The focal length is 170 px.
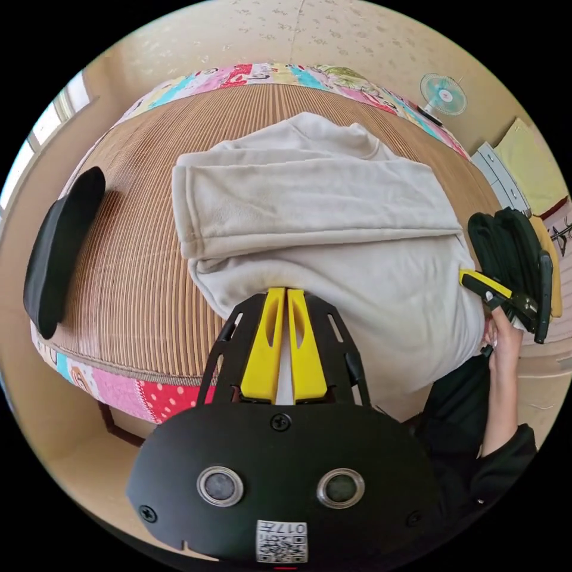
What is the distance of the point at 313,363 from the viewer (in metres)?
0.072

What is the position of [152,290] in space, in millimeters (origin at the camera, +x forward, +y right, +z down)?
(165, -166, -3)

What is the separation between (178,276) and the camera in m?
0.171

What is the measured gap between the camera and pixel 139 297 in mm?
163

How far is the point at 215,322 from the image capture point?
0.166 metres

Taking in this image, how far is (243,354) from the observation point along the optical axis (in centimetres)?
7.5

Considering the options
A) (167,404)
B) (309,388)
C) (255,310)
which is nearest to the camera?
(309,388)

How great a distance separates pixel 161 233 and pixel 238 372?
0.723 ft

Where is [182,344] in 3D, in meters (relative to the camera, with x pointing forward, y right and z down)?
(0.157, -0.117, 0.056)

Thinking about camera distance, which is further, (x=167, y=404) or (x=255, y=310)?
(x=167, y=404)

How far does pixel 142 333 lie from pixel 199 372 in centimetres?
9.0

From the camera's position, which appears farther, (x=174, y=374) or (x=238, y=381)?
(x=174, y=374)

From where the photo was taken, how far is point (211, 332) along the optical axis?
16.3 cm

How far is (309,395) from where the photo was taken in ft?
0.199

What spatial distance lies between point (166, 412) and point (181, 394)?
0.051m

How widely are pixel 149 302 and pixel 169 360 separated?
0.242ft

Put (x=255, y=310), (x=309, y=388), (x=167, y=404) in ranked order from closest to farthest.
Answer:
(x=309, y=388)
(x=255, y=310)
(x=167, y=404)

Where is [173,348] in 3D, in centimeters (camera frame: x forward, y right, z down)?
(15.5, -12.8, 6.2)

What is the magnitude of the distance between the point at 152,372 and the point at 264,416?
18.9 cm

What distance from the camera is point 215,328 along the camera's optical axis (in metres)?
0.164

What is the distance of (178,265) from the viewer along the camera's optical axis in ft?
0.570

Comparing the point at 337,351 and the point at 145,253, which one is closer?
the point at 337,351
